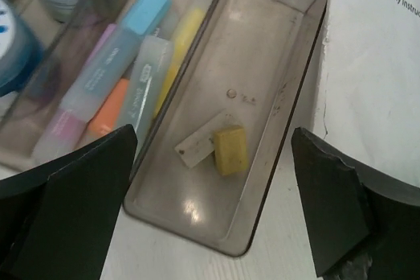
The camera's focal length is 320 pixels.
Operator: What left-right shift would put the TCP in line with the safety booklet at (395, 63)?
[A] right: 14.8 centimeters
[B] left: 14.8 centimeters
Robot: [A] right: 14.8 centimeters
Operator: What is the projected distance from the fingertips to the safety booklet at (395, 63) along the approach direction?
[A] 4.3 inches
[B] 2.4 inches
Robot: [A] 4.3 inches
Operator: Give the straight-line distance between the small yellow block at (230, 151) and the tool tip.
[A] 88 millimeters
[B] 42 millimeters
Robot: [A] 88 millimeters
